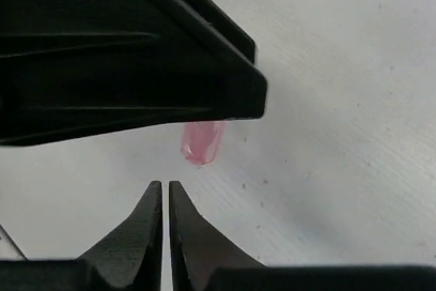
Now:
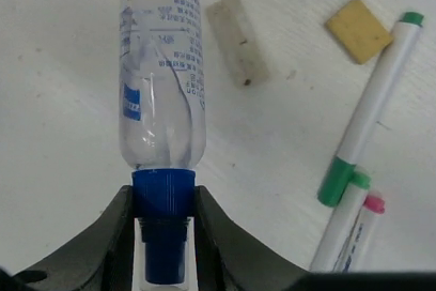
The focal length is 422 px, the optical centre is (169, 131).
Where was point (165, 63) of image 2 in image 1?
out of view
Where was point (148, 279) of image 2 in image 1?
moved
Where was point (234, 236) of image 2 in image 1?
on the gripper
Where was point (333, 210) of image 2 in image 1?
out of view
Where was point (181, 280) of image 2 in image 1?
moved
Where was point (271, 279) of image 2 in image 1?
on the gripper
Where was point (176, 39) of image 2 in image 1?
out of view
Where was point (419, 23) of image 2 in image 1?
out of view
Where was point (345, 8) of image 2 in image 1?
out of view
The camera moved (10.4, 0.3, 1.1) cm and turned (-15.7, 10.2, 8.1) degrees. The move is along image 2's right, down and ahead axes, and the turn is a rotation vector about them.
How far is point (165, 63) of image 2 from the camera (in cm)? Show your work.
Same point in image 1: out of view, so can't triangulate
Depth ~ 14.7 cm
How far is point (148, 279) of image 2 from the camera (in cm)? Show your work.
Same point in image 1: it moved, so can't triangulate
Depth ~ 14.0 cm
